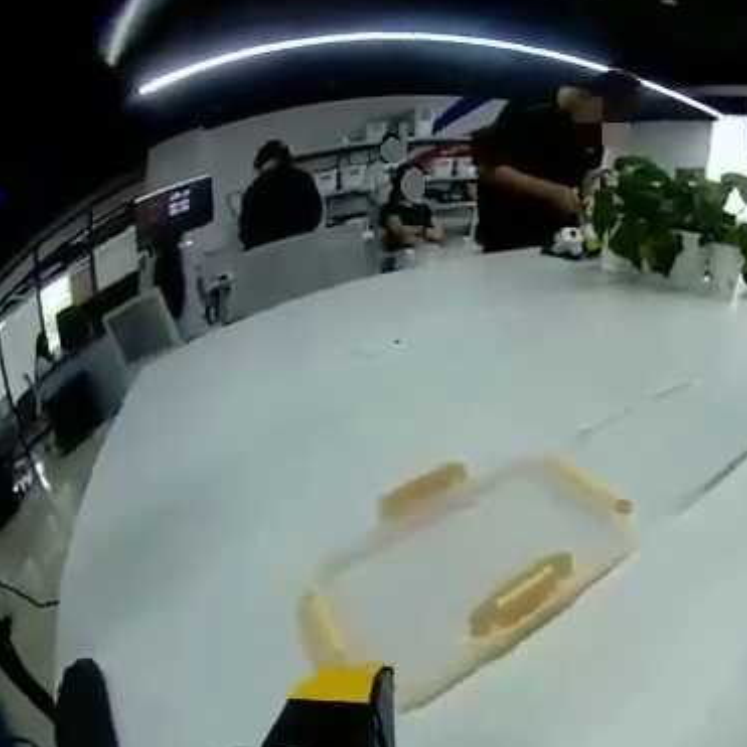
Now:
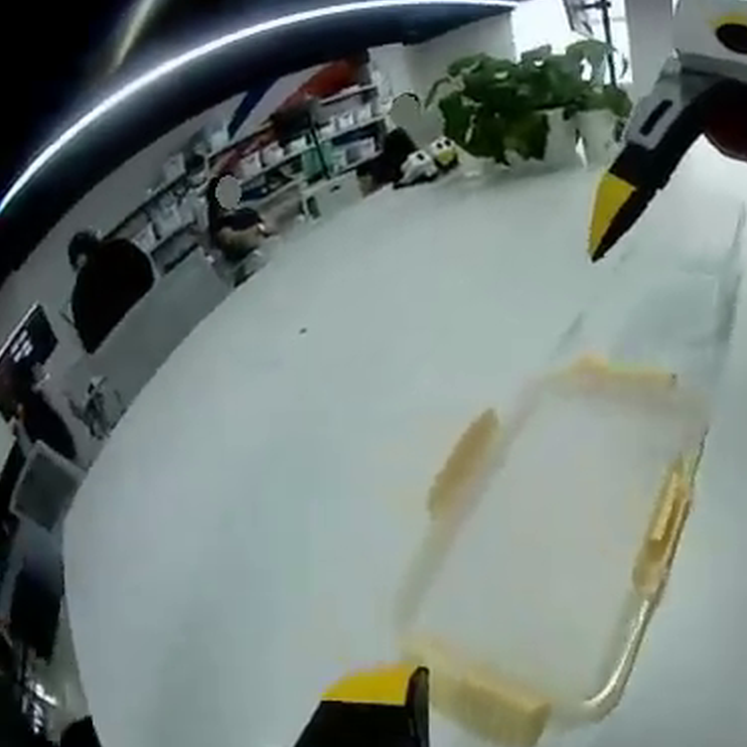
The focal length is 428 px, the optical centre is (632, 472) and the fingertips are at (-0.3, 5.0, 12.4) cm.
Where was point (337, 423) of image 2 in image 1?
[372, 423]
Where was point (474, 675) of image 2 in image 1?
[340, 635]
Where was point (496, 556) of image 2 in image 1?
[409, 568]
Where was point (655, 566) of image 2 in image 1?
[499, 629]
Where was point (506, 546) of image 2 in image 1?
[420, 565]
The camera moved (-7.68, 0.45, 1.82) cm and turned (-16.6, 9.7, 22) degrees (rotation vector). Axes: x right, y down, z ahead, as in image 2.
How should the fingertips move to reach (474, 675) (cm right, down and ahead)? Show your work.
Same point in image 1: (340, 635)
Lens distortion: too large to triangulate
Depth ≈ 15.2 cm
Right of the camera ≈ -6.5 cm
Down from the camera ≈ 8.3 cm
Offset = (right, down, depth) - fingertips = (-6.5, 8.3, 15.2) - (-0.3, 5.0, 12.4) = (-6.2, 3.3, 2.8) cm
Between the fingers? no
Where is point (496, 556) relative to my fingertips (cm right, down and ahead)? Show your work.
Same point in image 1: (409, 568)
Lens distortion: too large to triangulate
Depth ≈ 18.5 cm
Right of the camera ≈ -6.2 cm
Down from the camera ≈ 3.8 cm
Offset = (right, down, depth) - fingertips = (-6.2, 3.8, 18.5) - (-0.3, 5.0, 12.4) = (-5.9, -1.2, 6.1) cm
Between the fingers? no
